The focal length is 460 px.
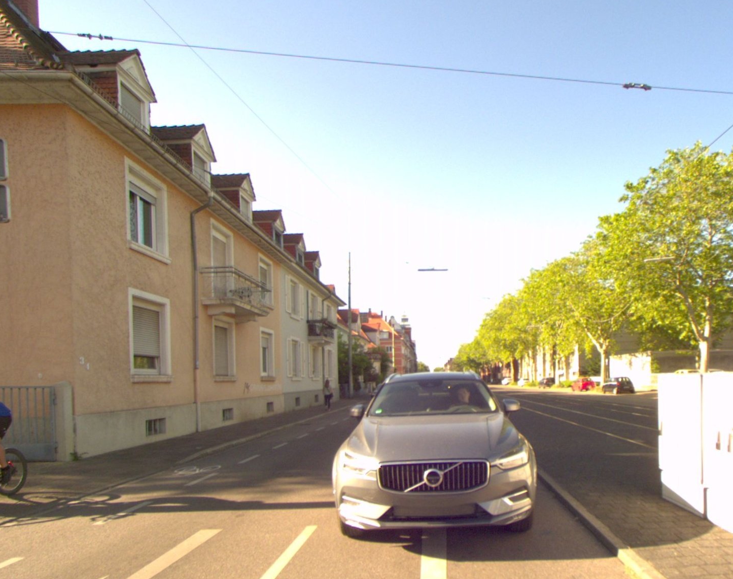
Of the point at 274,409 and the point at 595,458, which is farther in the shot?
the point at 274,409

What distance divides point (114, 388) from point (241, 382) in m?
6.81

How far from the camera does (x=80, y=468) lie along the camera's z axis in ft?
31.0

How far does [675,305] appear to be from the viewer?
3233 cm

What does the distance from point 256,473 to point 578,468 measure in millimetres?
5980

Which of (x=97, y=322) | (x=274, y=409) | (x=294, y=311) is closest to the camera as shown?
(x=97, y=322)

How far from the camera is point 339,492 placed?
12.5 feet

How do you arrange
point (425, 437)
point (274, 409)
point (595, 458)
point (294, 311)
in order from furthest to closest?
point (294, 311)
point (274, 409)
point (595, 458)
point (425, 437)

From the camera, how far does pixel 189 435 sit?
13811mm

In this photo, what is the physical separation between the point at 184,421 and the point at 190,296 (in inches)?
147

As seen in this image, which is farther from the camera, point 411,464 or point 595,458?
point 595,458

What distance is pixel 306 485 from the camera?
735cm

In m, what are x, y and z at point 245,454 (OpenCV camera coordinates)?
(-2.91, 4.02, 11.20)

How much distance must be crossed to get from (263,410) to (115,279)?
372 inches

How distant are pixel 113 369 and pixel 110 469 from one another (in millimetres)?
2526

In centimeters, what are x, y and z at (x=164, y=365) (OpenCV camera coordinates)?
(-541, 215, 1328)

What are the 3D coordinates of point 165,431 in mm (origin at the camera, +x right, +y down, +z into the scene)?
(-5316, 3842, 12703)

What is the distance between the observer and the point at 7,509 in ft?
22.0

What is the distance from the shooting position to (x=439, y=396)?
17.8 feet

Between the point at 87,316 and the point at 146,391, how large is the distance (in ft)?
8.24

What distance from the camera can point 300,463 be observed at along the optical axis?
373 inches

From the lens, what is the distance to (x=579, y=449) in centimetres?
854

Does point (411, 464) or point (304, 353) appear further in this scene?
point (304, 353)
